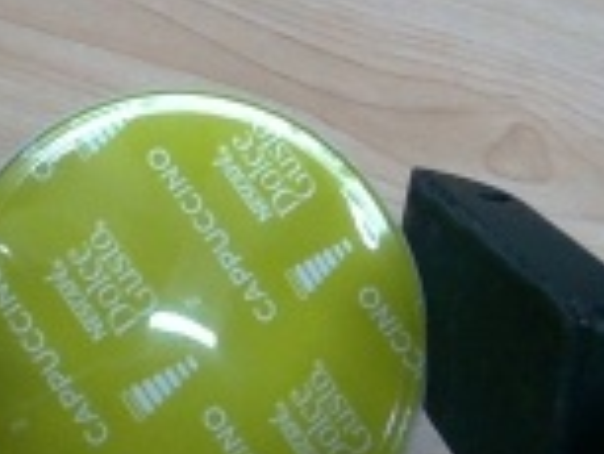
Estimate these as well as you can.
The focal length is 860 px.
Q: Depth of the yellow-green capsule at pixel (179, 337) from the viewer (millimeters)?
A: 75 millimetres
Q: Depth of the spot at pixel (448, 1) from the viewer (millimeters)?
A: 188 millimetres
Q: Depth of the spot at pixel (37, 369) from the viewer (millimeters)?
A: 73 millimetres
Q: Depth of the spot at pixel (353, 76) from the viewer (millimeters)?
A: 169 millimetres
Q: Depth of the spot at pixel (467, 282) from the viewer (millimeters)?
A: 89 millimetres
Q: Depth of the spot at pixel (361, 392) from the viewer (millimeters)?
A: 79 millimetres
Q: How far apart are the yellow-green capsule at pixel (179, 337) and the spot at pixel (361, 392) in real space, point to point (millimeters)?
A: 17 millimetres
